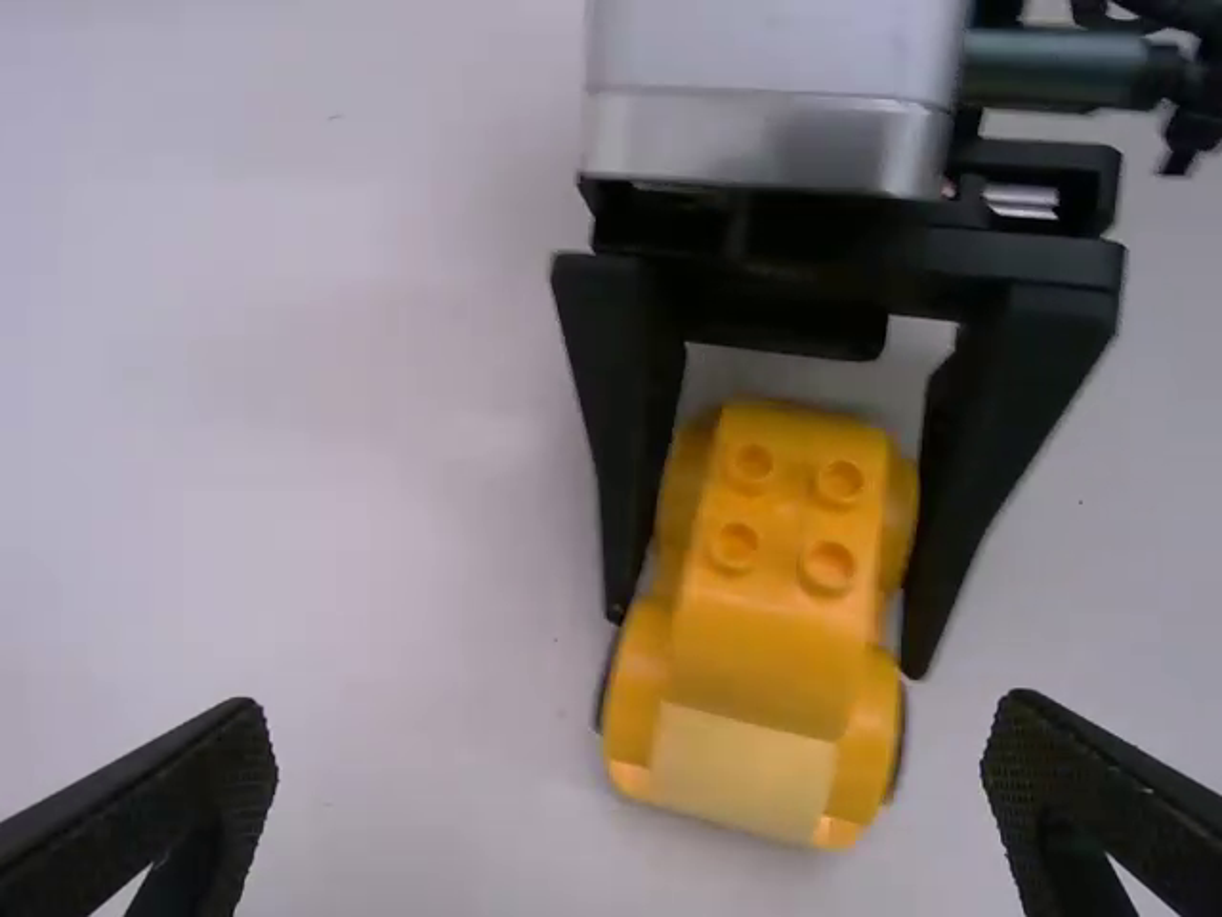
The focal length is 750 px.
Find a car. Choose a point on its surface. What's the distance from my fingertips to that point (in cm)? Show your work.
Where the fingertips would meet: at (631, 736), depth ~ 9.5 cm
Car: at (774, 623), depth ~ 13.8 cm
Ahead = object depth - fingertip depth = 13.8 - 9.5 = 4.3 cm
Right of the fingertips ~ 2.7 cm
Down from the fingertips ~ -0.5 cm
Straight-line distance = sqrt(ahead**2 + right**2 + down**2) = sqrt(4.3**2 + 2.7**2 + (-0.5)**2) = 5.1 cm
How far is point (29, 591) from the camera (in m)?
0.20
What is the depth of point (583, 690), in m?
0.18
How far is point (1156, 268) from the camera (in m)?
0.24
